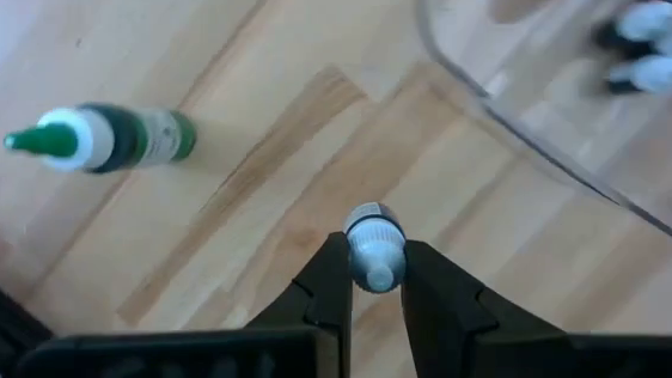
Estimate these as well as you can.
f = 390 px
Question: quick check: point (x=584, y=248) or the tiny whitish-capped food coloring bottle at (x=376, y=236) closer to cam?
Answer: the tiny whitish-capped food coloring bottle at (x=376, y=236)

Question: Given point (x=59, y=351) and point (x=550, y=232), return the one closer to the camera.
Answer: point (x=59, y=351)

Question: Estimate the distance from the camera to point (x=476, y=373). (in centimeters)
Answer: ~5.8cm

Question: Please compare point (x=549, y=68) and point (x=658, y=63) and say which is nearer to the camera.
Answer: point (x=658, y=63)

